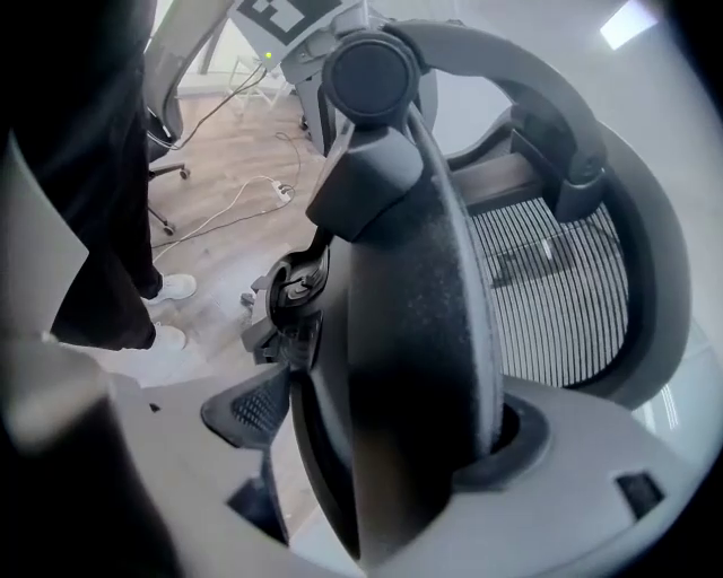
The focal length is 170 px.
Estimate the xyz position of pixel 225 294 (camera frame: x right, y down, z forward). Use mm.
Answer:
(-737, 46, 774)

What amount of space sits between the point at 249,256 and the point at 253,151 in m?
0.922

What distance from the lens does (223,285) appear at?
0.775 m

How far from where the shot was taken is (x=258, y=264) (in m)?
0.925

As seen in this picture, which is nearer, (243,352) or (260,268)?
(243,352)

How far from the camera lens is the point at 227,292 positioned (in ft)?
2.569

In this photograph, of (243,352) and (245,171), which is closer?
(243,352)

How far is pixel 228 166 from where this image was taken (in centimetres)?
87.3

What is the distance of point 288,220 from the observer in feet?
3.661

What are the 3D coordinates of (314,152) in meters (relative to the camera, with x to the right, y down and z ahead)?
(-0.484, -1.342, 1.438)

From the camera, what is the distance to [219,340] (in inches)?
27.43

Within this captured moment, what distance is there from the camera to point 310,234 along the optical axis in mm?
1212

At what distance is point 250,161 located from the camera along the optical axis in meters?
0.986

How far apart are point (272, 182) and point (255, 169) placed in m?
0.169

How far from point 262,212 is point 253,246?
0.261m

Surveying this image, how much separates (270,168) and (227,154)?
0.356m
